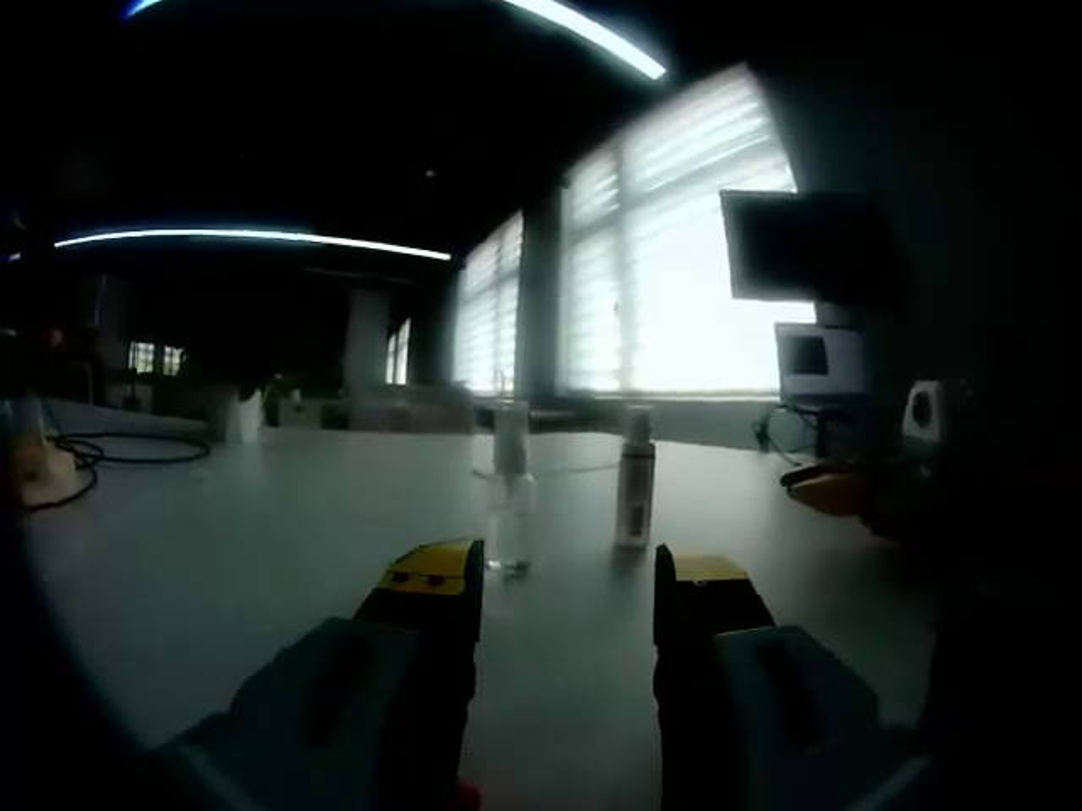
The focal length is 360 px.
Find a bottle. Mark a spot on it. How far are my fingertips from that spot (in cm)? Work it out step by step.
Where the fingertips would meet: at (544, 527), depth ≈ 12.4 cm
Bottle: at (509, 539), depth ≈ 24.1 cm
Ahead = object depth − fingertip depth = 24.1 − 12.4 = 11.7 cm
Right of the fingertips ≈ -2.8 cm
Down from the fingertips ≈ 5.8 cm
Straight-line distance = √(ahead² + right² + down²) = √(11.7² + (-2.8)² + 5.8²) = 13.4 cm
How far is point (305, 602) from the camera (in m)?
0.14
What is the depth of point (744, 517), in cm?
33.7
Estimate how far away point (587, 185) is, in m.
2.38
